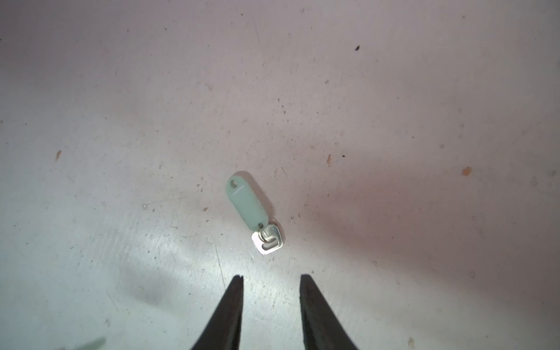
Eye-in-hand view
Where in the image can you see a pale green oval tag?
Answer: 246,206
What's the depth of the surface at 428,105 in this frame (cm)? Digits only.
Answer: 16.2
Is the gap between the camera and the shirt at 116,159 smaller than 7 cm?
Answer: not in this picture
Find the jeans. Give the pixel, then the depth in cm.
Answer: not in view
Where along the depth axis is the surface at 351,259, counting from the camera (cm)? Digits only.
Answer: 16.2
